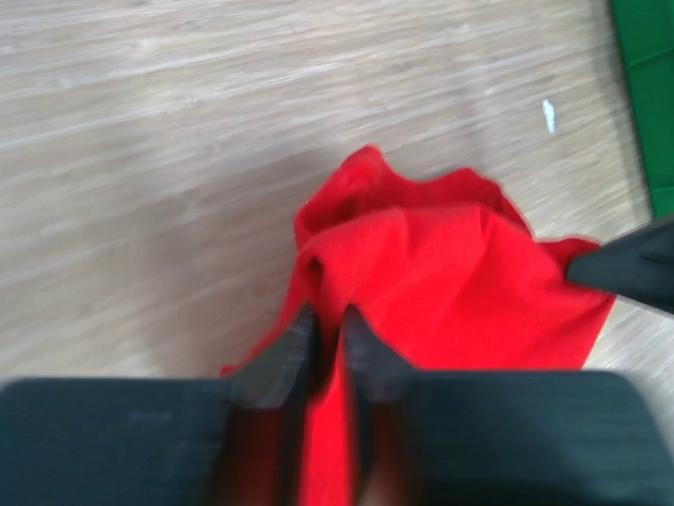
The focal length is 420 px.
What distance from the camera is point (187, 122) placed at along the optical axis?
24.0 cm

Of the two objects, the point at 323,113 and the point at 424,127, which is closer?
the point at 323,113

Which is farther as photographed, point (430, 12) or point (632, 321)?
point (632, 321)

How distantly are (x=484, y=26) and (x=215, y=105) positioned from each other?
0.229m

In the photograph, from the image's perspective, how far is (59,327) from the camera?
214 mm

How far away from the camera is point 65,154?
0.215 metres

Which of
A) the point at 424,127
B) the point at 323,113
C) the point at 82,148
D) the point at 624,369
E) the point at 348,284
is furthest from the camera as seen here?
the point at 624,369

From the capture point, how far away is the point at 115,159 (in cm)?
22.5

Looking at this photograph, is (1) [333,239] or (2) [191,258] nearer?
(1) [333,239]

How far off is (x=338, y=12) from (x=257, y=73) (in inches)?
2.94

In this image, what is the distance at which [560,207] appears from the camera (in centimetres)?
37.0

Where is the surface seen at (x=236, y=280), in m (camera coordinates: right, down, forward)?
(-0.060, 0.016, 0.252)

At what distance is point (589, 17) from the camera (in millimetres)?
385

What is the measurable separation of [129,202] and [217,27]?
0.115 m

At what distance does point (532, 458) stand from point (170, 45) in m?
0.268

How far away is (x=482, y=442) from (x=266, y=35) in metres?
0.278

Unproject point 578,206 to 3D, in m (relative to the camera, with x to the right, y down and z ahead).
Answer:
(0.222, -0.043, 0.380)

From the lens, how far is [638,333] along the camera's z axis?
420 mm

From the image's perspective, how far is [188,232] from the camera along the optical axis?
0.241m

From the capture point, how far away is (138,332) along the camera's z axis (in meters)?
0.230

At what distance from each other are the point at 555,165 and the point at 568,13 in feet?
0.461

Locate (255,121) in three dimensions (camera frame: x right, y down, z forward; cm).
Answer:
(-5.0, -8.1, 25.7)

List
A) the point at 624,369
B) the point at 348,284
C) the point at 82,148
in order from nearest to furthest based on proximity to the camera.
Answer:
the point at 348,284 < the point at 82,148 < the point at 624,369
